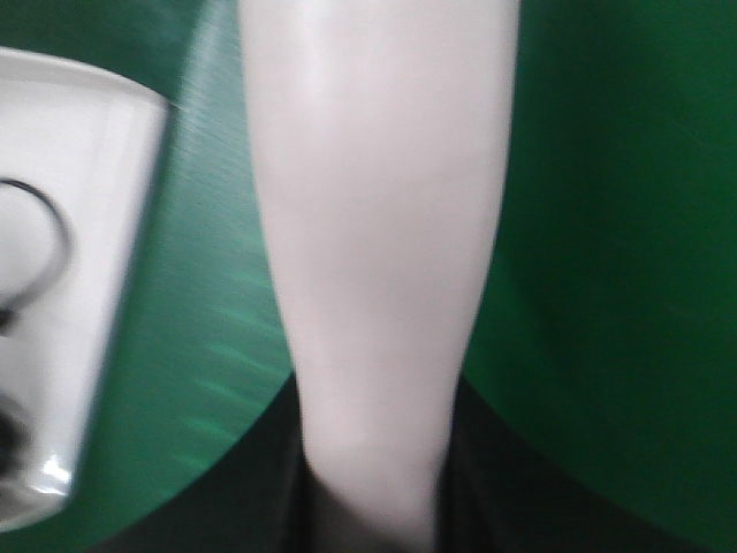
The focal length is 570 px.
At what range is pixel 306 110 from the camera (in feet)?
0.247

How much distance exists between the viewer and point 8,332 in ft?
0.965

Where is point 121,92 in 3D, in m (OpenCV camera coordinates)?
(-0.125, -0.083, 0.288)

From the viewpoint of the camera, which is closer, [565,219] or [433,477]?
[433,477]

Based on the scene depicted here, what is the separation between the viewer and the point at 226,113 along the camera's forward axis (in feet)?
0.936

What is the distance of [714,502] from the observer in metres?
0.258

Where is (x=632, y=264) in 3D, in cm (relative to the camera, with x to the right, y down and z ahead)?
(12.1, 0.3, 26.3)

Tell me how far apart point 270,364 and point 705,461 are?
0.676 ft

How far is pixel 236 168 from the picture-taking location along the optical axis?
0.935ft

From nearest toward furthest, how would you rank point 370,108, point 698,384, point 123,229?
point 370,108
point 698,384
point 123,229

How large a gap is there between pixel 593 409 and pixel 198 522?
23.7cm

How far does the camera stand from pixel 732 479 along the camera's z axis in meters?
0.257

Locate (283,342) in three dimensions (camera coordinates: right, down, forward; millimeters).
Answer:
(-43, 43, 283)

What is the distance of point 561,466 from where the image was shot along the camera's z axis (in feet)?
0.876

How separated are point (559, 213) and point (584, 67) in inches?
2.71

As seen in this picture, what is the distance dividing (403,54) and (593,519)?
6.0cm

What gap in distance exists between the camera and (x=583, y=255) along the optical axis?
266mm

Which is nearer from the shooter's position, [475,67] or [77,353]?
[475,67]

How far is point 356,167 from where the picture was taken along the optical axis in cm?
7.6

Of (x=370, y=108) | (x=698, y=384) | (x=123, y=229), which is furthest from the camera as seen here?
(x=123, y=229)

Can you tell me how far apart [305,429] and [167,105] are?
0.242 metres

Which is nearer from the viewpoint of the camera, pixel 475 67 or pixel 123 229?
pixel 475 67
